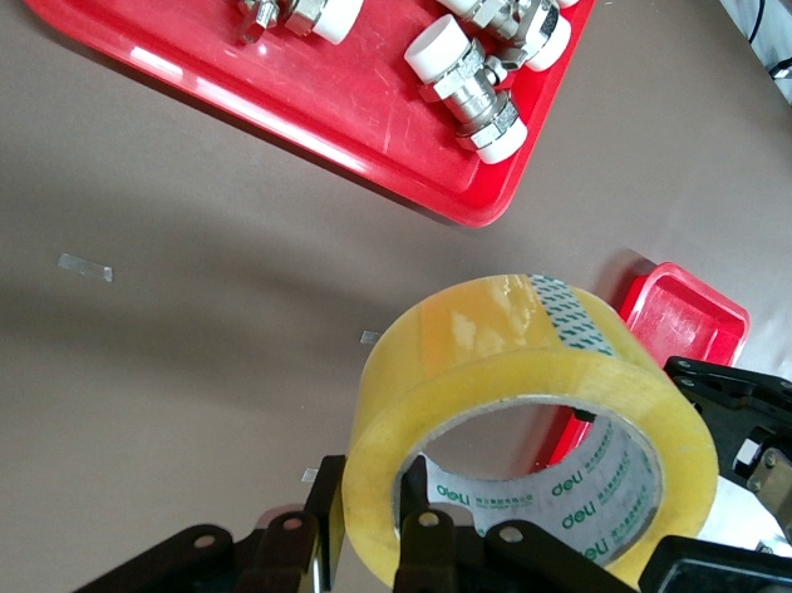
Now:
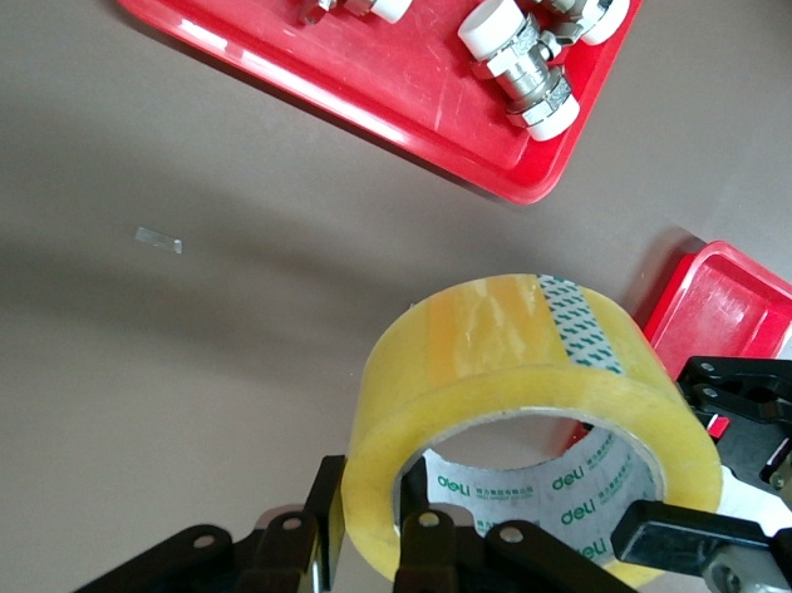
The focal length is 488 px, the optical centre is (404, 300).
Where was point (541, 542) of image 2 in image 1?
on the gripper
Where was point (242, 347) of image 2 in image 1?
[182, 382]
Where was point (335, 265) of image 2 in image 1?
[283, 292]
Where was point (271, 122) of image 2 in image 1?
[211, 143]
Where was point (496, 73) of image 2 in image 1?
[443, 95]
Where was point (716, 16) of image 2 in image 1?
[652, 49]
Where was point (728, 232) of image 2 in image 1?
[676, 254]
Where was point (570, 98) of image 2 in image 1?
[518, 121]
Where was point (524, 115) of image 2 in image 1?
[472, 138]
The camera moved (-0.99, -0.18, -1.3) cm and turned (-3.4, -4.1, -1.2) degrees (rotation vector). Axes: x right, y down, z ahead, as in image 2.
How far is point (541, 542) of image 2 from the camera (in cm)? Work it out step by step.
Same point in image 1: it moves with the camera, so can't triangulate
Estimated depth ≈ 10.6 cm
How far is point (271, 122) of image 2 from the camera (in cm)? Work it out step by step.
Same point in image 1: (211, 143)
Lens distortion: small
Corrected for the turn = (211, 143) rotated by (3.4, 4.1, 1.2) degrees = (250, 111)
Parallax in x = 250 - 271 = -21 px
Pixels from centre = 250 - 404 = -154 px
Depth = (focal length · move right - pixels from centre · move ahead) / parallax = (488 · (-0.99) - (-154) · (-1.3)) / (-21) = (-483.12 - 200.2) / (-21) = -683.32 / (-21) = 32.5 cm
